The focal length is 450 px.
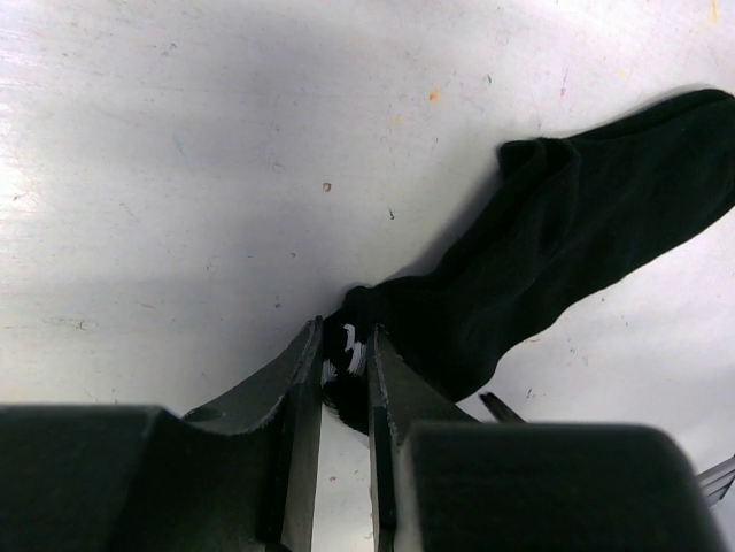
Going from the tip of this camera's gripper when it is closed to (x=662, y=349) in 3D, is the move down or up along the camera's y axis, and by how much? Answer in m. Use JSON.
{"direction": "down", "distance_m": 0.030}

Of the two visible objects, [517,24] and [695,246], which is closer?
[517,24]

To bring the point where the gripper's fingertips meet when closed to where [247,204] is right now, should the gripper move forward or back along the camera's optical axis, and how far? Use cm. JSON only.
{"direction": "back", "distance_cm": 2.5}

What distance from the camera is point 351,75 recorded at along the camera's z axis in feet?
0.404

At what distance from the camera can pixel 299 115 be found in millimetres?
121

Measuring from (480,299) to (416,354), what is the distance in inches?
1.25

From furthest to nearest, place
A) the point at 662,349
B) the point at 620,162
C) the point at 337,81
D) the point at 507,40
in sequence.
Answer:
the point at 662,349 > the point at 620,162 > the point at 507,40 > the point at 337,81

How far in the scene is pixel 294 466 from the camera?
0.078m

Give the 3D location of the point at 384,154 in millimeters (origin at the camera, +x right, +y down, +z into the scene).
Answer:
(6, -38, 138)

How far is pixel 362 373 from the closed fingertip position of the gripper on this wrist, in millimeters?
15

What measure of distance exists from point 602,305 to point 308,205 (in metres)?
0.183

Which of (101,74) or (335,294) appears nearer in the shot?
(101,74)

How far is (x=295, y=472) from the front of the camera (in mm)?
80

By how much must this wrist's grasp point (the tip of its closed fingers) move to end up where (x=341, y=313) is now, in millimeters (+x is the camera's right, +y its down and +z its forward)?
(-2, -6, 5)

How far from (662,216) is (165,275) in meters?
0.220

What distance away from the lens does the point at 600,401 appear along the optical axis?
291 millimetres

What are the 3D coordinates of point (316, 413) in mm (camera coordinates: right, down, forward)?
(-13, 35, 116)

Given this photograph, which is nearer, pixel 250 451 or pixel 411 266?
pixel 250 451

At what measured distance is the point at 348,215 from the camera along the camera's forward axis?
141 millimetres

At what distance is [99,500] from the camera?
0.099 feet

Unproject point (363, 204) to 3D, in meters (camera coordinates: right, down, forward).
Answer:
(-0.001, -0.024, 0.142)

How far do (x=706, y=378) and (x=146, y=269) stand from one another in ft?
1.449

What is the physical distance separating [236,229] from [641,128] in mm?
171

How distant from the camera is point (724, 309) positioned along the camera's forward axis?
0.330 meters

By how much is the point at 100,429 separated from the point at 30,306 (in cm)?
9.8

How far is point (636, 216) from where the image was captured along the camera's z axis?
0.677 feet

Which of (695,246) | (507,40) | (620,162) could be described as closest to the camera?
(507,40)
